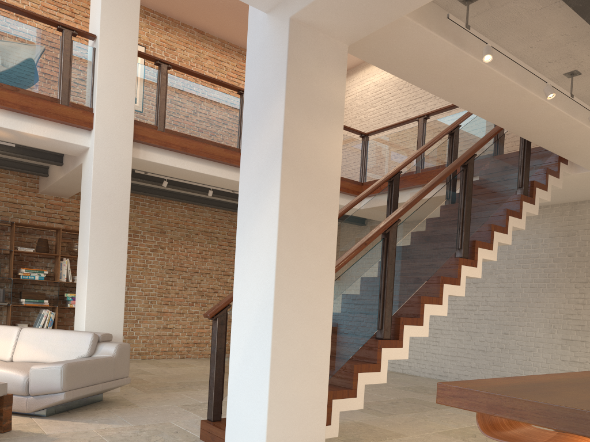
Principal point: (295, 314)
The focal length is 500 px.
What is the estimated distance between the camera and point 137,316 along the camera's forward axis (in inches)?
363

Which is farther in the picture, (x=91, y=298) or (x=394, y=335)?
(x=91, y=298)

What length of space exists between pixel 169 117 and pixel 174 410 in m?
3.72

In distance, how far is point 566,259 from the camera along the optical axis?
721cm

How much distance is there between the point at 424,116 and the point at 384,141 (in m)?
0.85

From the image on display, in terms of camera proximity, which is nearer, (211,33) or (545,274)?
(545,274)

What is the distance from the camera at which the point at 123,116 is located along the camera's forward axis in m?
5.91

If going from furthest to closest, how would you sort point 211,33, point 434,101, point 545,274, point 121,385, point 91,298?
point 211,33
point 434,101
point 545,274
point 91,298
point 121,385

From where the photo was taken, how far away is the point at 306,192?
290 cm

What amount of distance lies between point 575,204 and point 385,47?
16.9ft

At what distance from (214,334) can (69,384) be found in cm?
148

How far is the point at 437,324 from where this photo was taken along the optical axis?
893 centimetres

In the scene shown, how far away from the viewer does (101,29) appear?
5719 millimetres

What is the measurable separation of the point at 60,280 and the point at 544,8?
7.40 metres

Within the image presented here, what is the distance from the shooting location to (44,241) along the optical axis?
311 inches

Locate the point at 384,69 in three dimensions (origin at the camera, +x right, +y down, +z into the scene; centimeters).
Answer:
(63, -174, 356)

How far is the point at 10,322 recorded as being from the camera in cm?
797

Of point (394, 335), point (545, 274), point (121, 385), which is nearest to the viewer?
point (394, 335)

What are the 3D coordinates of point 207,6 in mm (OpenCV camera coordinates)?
(-1562, -5481, 8931)

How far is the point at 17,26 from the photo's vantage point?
532 cm

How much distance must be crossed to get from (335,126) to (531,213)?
327 centimetres

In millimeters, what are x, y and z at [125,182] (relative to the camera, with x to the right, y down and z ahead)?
(-2008, -1574, 5965)

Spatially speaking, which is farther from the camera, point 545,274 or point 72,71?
point 545,274
